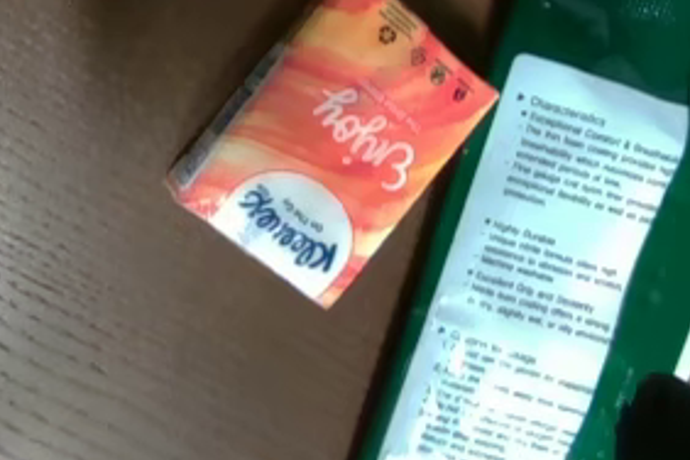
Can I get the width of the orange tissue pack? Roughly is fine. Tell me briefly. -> Somewhere near 7 centimetres.
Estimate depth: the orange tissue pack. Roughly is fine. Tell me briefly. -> 20 centimetres from the camera.
